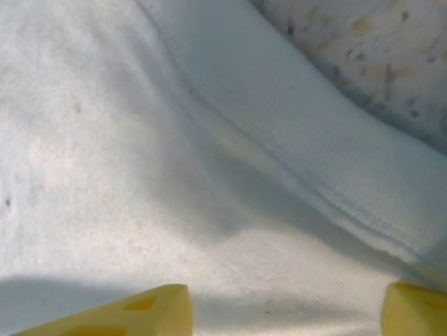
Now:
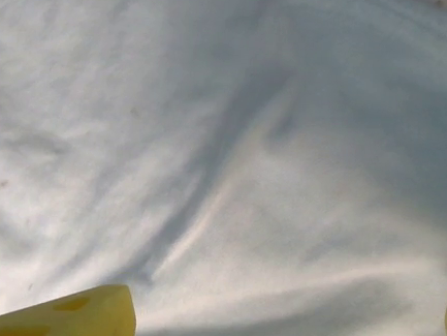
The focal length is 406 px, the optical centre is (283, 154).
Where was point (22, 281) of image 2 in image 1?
out of view
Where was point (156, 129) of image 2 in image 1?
out of view
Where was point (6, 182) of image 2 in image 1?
out of view
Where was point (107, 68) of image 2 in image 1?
out of view
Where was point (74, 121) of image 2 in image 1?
out of view
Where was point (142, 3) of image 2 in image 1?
out of view
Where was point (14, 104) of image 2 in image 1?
out of view
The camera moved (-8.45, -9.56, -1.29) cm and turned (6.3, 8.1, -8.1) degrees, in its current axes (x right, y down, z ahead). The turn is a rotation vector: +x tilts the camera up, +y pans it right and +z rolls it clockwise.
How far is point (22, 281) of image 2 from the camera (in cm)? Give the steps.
Match in image 1: out of view, so can't triangulate
Estimated depth ≈ 16.9 cm
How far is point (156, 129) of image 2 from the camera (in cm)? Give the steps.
Match in image 1: out of view, so can't triangulate
Estimated depth ≈ 13.8 cm
